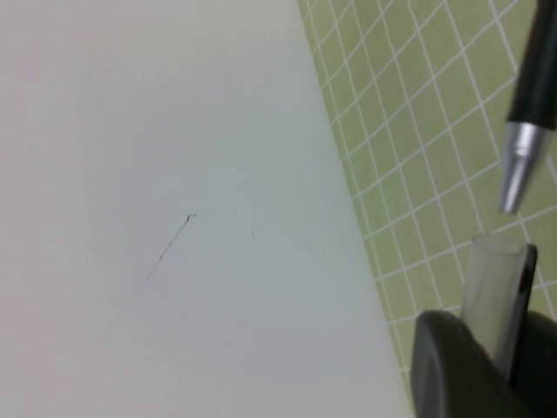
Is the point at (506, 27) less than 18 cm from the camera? no
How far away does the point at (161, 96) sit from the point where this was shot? 56.6 cm
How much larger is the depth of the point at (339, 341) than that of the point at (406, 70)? 9.6 cm
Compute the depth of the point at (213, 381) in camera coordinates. 50.3 cm
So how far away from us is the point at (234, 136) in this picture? 58.1 cm
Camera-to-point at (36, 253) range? 48.4 cm
